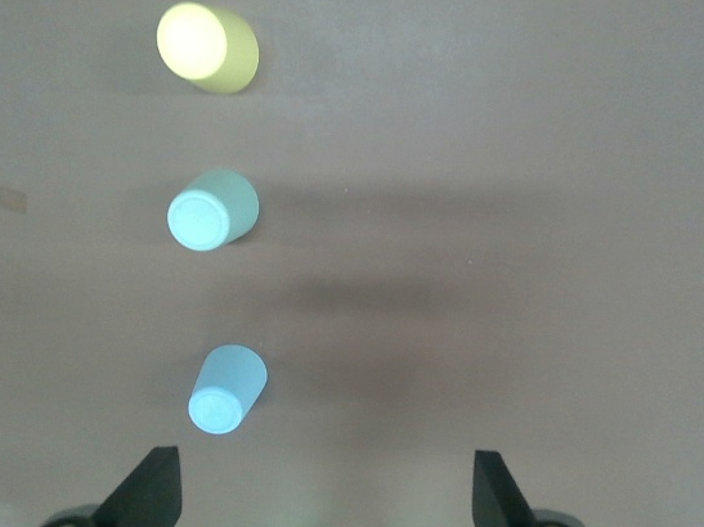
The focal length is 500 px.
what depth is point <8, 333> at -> Roughly 58.3 centimeters.
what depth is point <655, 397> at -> Roughly 58.6 centimeters.
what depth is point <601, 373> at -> Roughly 57.8 centimeters.
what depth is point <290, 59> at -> Roughly 48.8 centimeters.
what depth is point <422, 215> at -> Roughly 52.9 centimeters.
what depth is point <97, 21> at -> Roughly 48.3 centimeters.
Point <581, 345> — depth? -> Roughly 56.8 centimeters.
